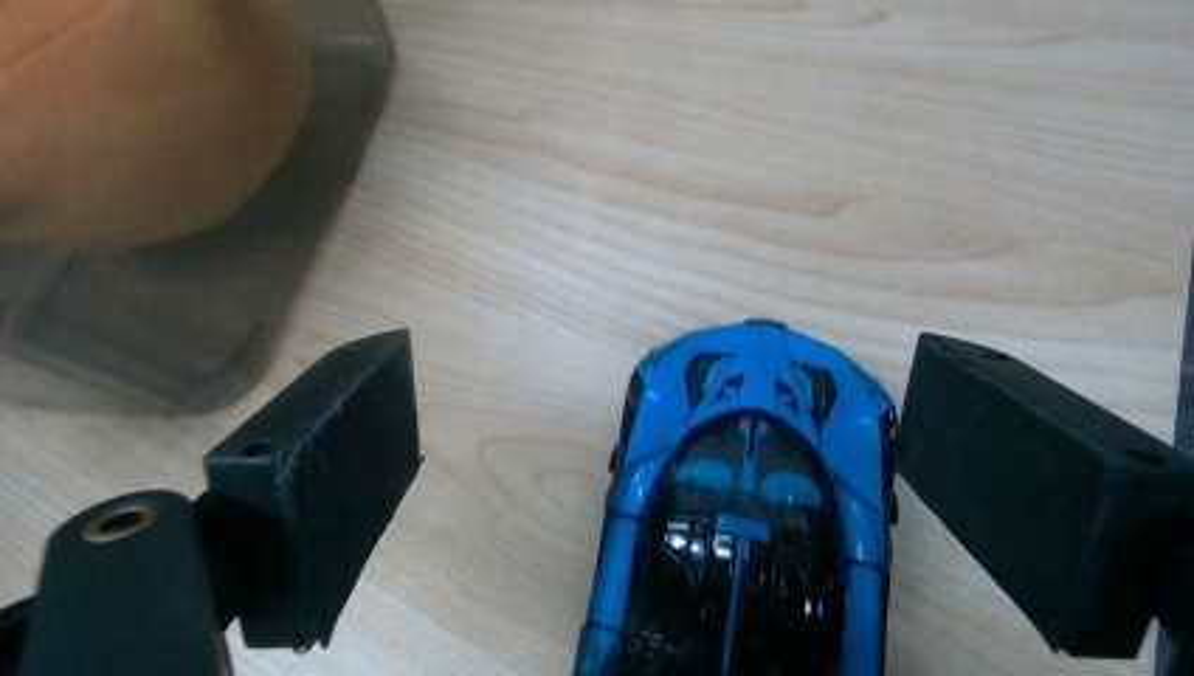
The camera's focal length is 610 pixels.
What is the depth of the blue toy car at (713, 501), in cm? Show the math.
Actual size ≈ 6.4 cm
Edges: (607, 494), (894, 513)
Size in pixels = √((894 - 607)² + (513 - 494)²) = 288 px
Distance from the camera = focal length × actual size / size in pixels = 610 × 6.4 / 288 = 13.6 cm
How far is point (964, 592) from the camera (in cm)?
14.7
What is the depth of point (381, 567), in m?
0.173
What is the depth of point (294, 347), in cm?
21.5
